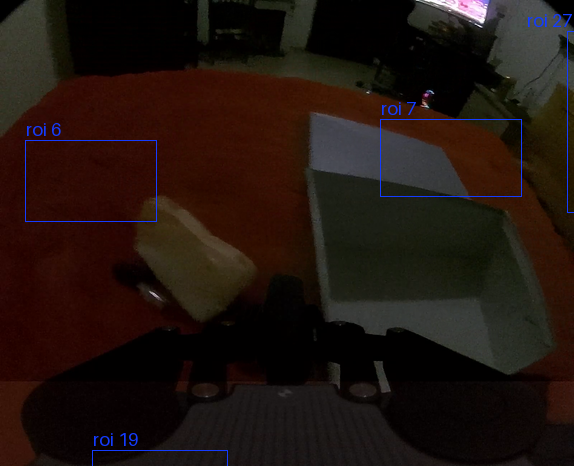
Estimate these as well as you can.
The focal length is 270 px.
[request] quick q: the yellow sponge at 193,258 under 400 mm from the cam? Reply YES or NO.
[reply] YES
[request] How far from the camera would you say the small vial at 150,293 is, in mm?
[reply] 303 mm
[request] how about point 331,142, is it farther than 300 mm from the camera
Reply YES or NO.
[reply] YES
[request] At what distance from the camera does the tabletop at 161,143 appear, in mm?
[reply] 481 mm
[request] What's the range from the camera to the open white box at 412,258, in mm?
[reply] 394 mm
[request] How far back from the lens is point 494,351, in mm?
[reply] 309 mm
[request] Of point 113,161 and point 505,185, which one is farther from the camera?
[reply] point 505,185
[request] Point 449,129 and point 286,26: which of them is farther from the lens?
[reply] point 286,26
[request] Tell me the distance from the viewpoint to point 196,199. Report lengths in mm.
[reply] 409 mm
